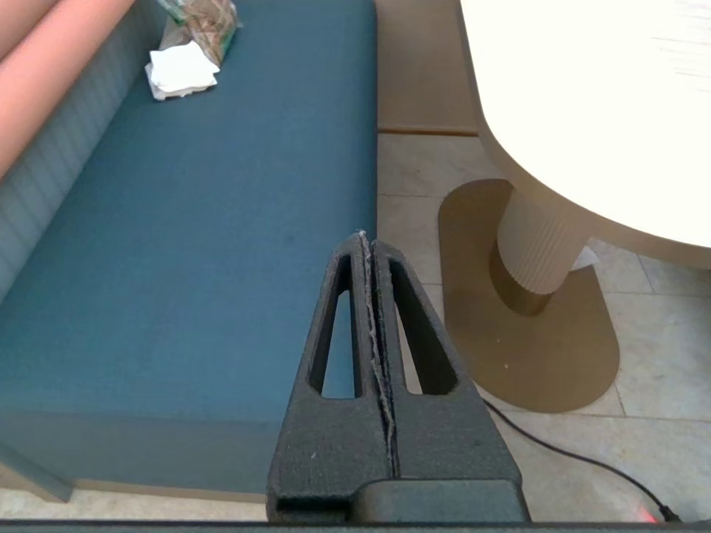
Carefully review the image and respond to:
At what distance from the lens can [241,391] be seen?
526 mm

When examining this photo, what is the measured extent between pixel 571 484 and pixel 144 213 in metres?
0.870

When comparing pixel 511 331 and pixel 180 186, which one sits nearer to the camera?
pixel 180 186

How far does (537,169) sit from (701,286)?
108.3 centimetres

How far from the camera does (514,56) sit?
0.475 m

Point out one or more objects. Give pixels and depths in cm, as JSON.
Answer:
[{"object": "bench seat", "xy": [201, 245], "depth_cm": 66.2}]

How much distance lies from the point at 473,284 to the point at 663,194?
82.3 cm

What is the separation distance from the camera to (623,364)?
1.055m

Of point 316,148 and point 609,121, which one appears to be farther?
point 316,148

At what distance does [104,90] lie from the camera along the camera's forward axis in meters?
0.836

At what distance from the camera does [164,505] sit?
799mm

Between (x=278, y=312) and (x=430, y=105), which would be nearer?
(x=278, y=312)

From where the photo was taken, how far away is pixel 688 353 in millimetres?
1077

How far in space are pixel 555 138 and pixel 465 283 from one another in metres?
0.799

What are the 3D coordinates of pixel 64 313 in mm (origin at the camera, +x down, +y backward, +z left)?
(59, -579, 367)

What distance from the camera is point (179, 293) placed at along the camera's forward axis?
0.607 m

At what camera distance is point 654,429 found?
96.8 cm

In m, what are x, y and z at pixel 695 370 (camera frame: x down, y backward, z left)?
(0.217, -1.051, -0.705)
